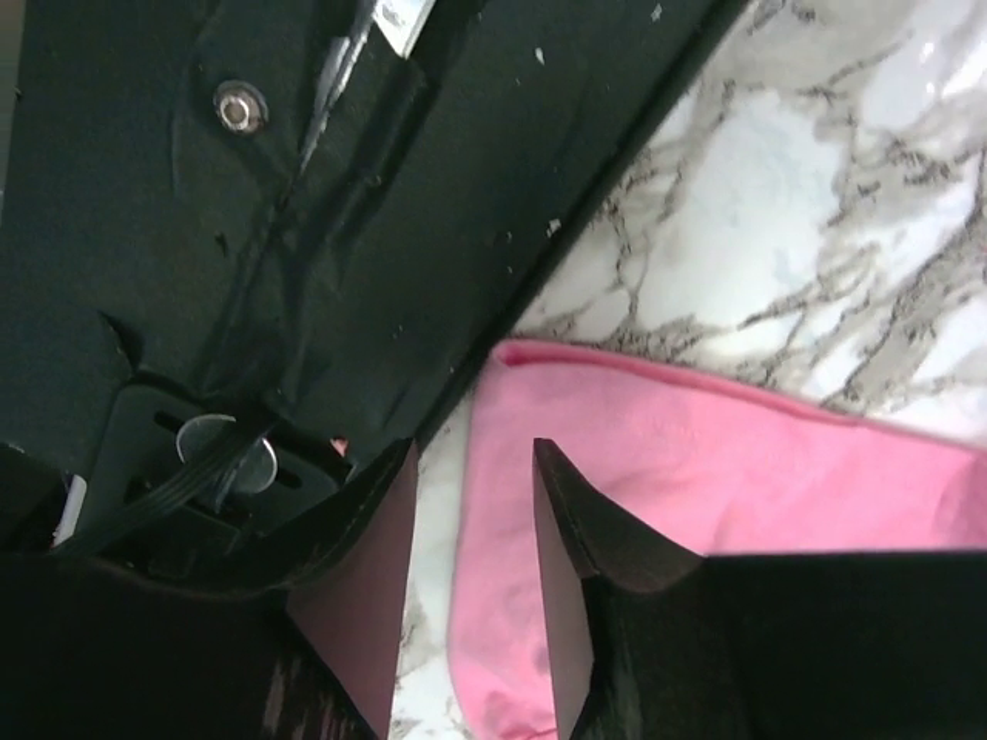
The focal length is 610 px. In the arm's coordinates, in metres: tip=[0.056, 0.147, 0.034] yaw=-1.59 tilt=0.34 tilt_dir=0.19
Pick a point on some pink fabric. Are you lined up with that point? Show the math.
Pink fabric: pixel (731, 466)
Going straight down, the gripper lands at: (482, 397)
Error right in the picture ≈ 0.072 m
Error up in the picture ≈ -0.021 m
Picture right, in the arm's axes = (cos(yaw), sin(yaw)) = (cos(-1.59), sin(-1.59)) = (-0.019, -1.000)
Picture up, in the arm's axes = (-sin(yaw), cos(yaw)) = (1.000, -0.019)
Move = error right × picture right + error up × picture up = 0.072 × (-0.019, -1.000) + (-0.021) × (1.000, -0.019) = (-0.022, -0.072) m
New position = tip + move = (0.056, 0.147) + (-0.022, -0.072) = (0.034, 0.075) m
Length of the move = √((-0.022)² + (-0.072)²) = 0.075 m
Lined up (within 0.02 m)? 0.075 ≥ 0.02, so no
